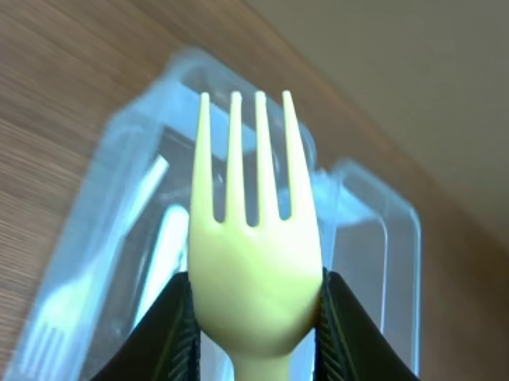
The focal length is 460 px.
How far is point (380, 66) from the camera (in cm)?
52.5
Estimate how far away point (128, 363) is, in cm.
5.9
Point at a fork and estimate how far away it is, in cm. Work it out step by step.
Location: (254, 264)
Edge pixels: (189, 237), (319, 237)
Apparent size = 319 - 189 = 130 px
Physical size ~ 2.6 cm
Distance from the camera = focal length * physical size / apparent size = 460 * 2.6 / 130 = 9.2 cm
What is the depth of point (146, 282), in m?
0.329
